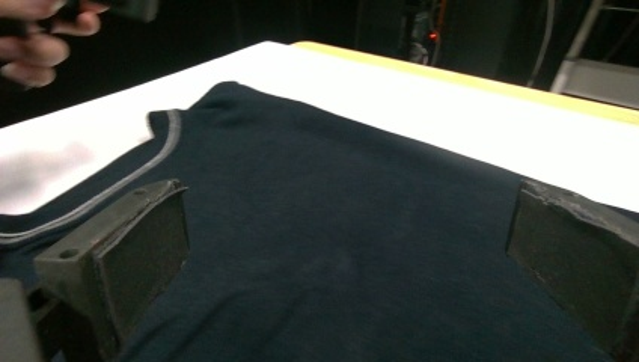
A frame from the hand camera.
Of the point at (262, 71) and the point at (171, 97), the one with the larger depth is the point at (262, 71).
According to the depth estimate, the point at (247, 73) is 0.479 m from the camera.
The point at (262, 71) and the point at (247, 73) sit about 0.022 m from each other.
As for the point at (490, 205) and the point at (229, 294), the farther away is the point at (490, 205).
